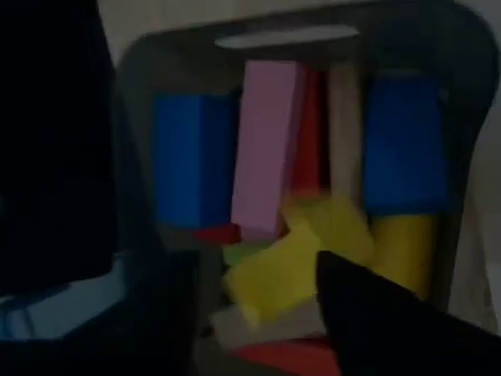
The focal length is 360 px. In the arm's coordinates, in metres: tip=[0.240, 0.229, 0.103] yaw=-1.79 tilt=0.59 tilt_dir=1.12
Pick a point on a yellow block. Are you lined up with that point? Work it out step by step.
Yellow block: pixel (281, 273)
Going straight down, the gripper lands at: (316, 224)
Error right in the picture ≈ -0.013 m
Error up in the picture ≈ -0.023 m
Picture right, in the arm's axes = (cos(yaw), sin(yaw)) = (cos(-1.79), sin(-1.79)) = (-0.217, -0.976)
Picture up, in the arm's axes = (-sin(yaw), cos(yaw)) = (0.976, -0.217)
Move = error right · picture right + error up · picture up = -0.013 · (-0.217, -0.976) + (-0.023) · (0.976, -0.217) = (-0.020, 0.018) m
Target = tip + move = (0.240, 0.229) + (-0.020, 0.018) = (0.220, 0.247) m
Length of the move = √((-0.020)² + 0.018²) = 0.027 m
Lined up (within 0.02 m)? 0.027 ≥ 0.02, so no
